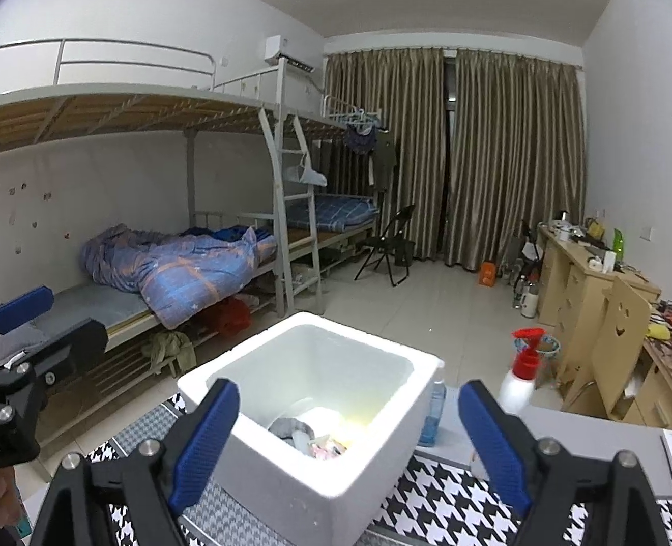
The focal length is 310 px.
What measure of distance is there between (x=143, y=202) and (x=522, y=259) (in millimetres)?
3467

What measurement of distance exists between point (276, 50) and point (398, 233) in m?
2.46

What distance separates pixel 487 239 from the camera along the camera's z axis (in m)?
3.40

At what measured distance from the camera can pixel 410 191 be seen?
3679mm

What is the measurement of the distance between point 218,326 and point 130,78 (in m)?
2.01

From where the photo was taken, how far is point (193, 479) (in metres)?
0.07

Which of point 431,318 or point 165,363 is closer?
point 165,363

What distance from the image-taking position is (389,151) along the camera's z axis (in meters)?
3.49

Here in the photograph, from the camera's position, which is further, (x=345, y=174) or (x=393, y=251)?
(x=345, y=174)

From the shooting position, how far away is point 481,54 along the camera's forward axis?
2760 millimetres

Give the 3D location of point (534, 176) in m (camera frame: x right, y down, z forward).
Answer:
(2.262, -1.158, 2.937)

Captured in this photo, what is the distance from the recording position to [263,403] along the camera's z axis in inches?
12.30

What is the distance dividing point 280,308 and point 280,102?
1.47 metres

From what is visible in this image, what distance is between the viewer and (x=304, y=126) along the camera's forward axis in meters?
2.64

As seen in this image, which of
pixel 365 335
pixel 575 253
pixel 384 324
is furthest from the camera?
pixel 384 324

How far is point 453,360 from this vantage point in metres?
1.80

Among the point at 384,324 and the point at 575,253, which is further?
the point at 384,324

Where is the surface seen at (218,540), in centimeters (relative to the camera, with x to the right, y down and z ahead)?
(-12.6, 27.0, 21.4)

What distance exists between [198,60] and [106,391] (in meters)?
2.60

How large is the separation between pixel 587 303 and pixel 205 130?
309.5 centimetres

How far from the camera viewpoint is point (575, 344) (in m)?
1.36

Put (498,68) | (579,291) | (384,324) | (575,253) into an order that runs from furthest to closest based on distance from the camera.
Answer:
1. (498,68)
2. (384,324)
3. (575,253)
4. (579,291)

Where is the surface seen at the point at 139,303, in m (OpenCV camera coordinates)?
(-1.001, 0.133, 1.355)
